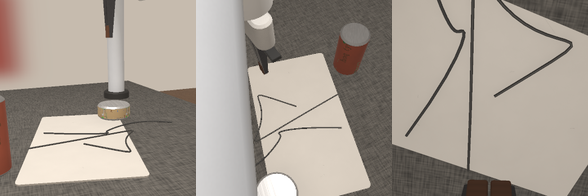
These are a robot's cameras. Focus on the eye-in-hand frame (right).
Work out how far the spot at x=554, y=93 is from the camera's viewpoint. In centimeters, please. Roughly 30.1 centimeters from the viewpoint.
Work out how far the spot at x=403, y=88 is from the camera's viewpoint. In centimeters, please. Roughly 30.5 centimeters from the viewpoint.
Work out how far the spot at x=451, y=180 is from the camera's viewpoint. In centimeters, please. Roughly 36.0 centimeters from the viewpoint.
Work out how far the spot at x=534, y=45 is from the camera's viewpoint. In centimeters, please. Roughly 27.9 centimeters from the viewpoint.
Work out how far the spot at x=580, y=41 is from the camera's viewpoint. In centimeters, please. Roughly 27.5 centimeters from the viewpoint.
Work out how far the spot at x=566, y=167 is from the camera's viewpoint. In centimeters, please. Roughly 34.2 centimeters from the viewpoint.
